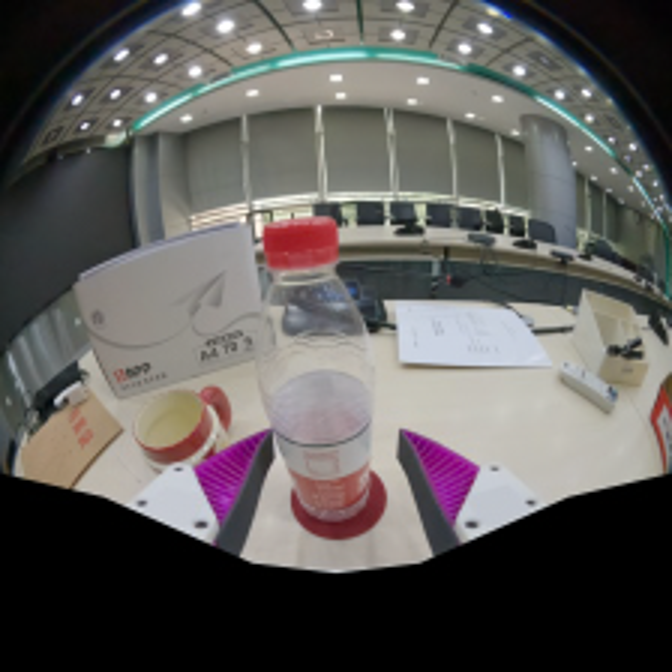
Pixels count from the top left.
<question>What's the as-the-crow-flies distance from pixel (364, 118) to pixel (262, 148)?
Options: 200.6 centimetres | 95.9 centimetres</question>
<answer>200.6 centimetres</answer>
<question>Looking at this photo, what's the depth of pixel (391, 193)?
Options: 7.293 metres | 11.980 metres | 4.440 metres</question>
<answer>4.440 metres</answer>
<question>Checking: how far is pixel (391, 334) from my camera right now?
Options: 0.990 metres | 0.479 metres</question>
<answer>0.479 metres</answer>
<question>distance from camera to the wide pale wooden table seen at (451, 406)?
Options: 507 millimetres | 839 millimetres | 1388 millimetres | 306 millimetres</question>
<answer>306 millimetres</answer>
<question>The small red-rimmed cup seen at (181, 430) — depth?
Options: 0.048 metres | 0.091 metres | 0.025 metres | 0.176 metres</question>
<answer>0.176 metres</answer>
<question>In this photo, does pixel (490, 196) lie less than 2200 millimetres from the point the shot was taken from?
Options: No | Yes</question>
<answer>No</answer>
